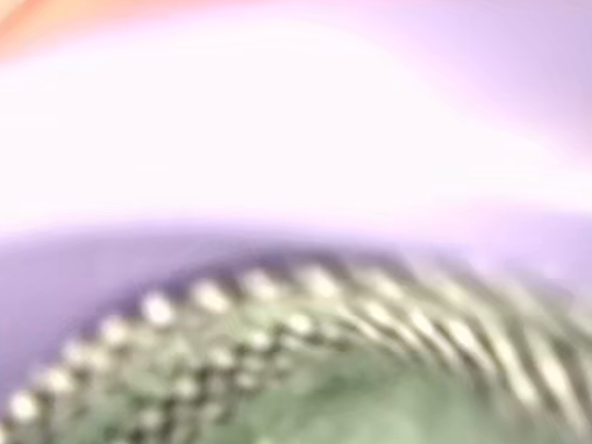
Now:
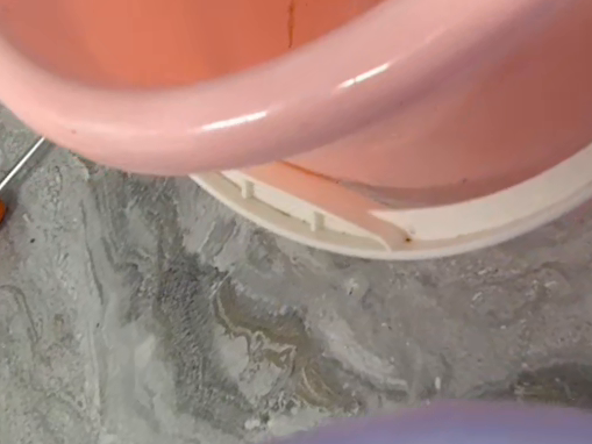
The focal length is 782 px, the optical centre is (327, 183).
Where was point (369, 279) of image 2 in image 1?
hidden
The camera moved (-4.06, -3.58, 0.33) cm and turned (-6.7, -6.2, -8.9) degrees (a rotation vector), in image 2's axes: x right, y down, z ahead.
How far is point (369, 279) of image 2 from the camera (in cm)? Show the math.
Same point in image 1: hidden, so can't triangulate
Estimated depth ≈ 30.7 cm
